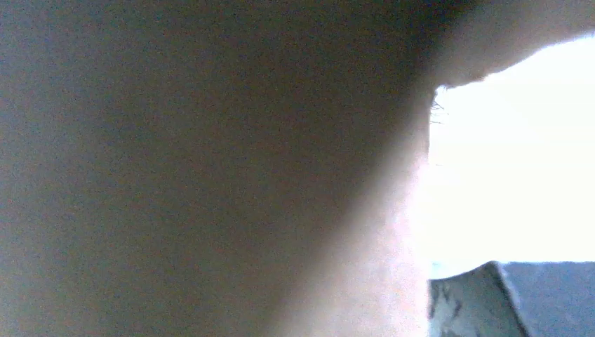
1. how far pixel x=126, y=307 from pixel x=83, y=302
Report lengths in cm.
0.4 cm
2. What's the distance to pixel x=126, y=307 from the camera position? Report lengths in cm.
2.8 cm
3. How far into the scene is pixel x=147, y=307, counting from the camera? Report lengths in cm.
2.8 cm
4. What distance is pixel x=83, y=302 from the camera at? Report lengths in cm.
2.6 cm
